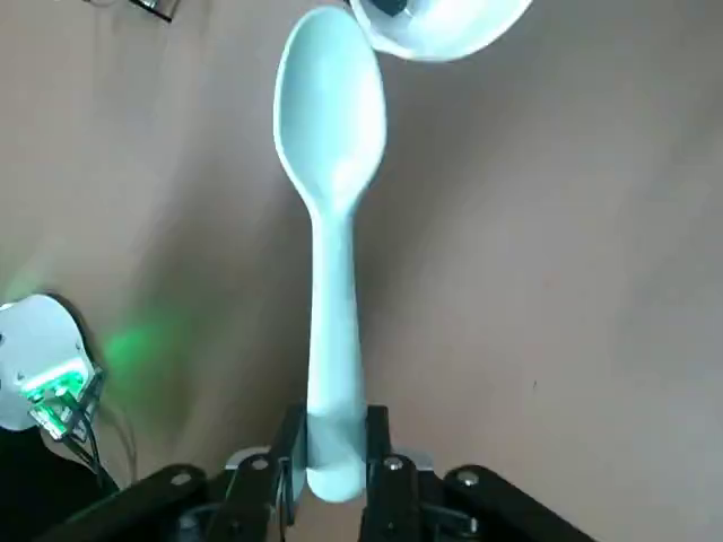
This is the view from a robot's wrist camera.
Am I right that the spot at (363, 87) is closer to the camera than the spot at (16, 273), or not?
Yes
Estimate depth: the spot at (638, 306). (in inches)
15.3 in
If I drew a straight line from the spot at (456, 309) to the spot at (16, 273), how long would it be in inches?
26.9 in
Tell me how far into the scene the spot at (245, 140) sits, measured from the camera. (in inches)
19.3 in
Measure the straight-line distance from the spot at (452, 332) to the spot at (363, 87). (in inches)
14.1 in
What is the true 3D distance from the spot at (638, 306) to the spot at (573, 376) in inches?
3.5 in
Along the viewing direction, how far away is the spot at (573, 376) in inches?
16.5 in
